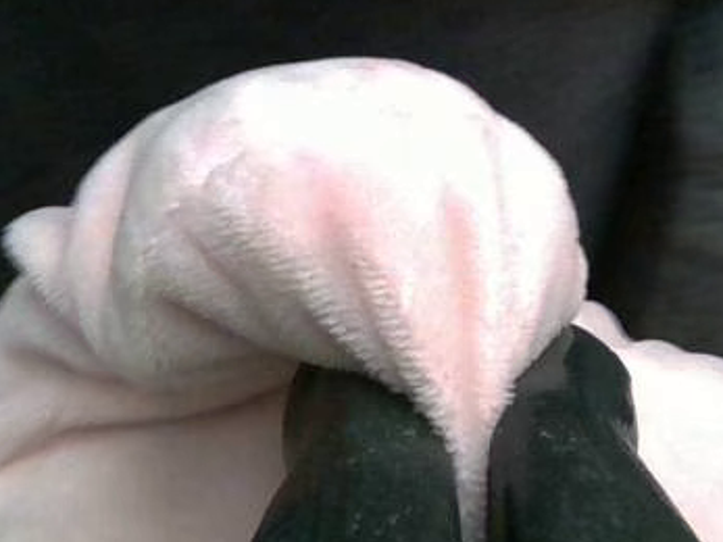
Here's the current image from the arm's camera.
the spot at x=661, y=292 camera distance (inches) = 8.6
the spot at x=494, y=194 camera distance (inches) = 2.9
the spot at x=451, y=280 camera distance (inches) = 2.7
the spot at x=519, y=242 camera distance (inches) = 2.9
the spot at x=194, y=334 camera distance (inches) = 3.4
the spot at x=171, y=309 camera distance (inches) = 3.3
